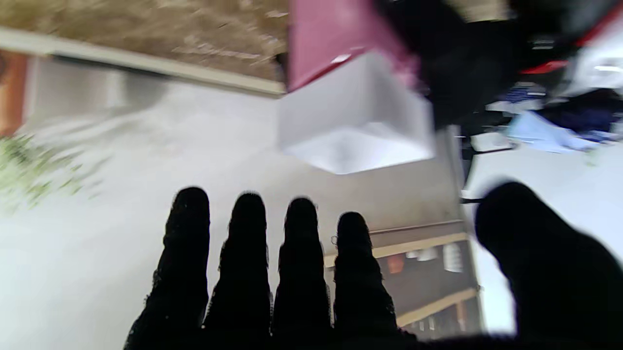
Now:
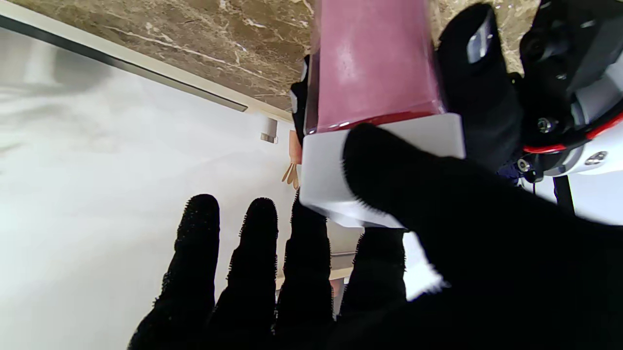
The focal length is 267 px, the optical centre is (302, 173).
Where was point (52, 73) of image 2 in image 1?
[125, 96]
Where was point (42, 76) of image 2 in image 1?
[118, 100]
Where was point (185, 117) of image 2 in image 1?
[233, 115]
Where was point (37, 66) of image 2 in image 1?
[113, 93]
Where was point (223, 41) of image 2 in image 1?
[253, 37]
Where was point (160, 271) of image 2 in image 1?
hidden
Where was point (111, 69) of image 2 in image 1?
[168, 84]
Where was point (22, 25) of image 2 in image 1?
[96, 60]
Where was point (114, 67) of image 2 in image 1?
[169, 82]
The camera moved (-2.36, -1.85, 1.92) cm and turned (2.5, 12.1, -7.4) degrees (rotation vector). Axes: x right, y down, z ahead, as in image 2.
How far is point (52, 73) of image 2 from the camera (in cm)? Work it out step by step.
Same point in image 1: (125, 96)
Lens distortion: small
With the camera's turn undone = (125, 96) rotated by (-2.5, -12.1, 7.4) degrees = (47, 66)
Parallax in y = 66 - 73 = -7 px, too small to triangulate
Depth ≈ 43.5 cm
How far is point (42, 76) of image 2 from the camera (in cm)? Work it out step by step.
Same point in image 1: (118, 100)
Lens distortion: small
With the camera's turn undone = (118, 100) rotated by (-2.5, -12.1, 7.4) degrees = (36, 69)
Parallax in y = 69 - 76 = -7 px, too small to triangulate
Depth ≈ 42.5 cm
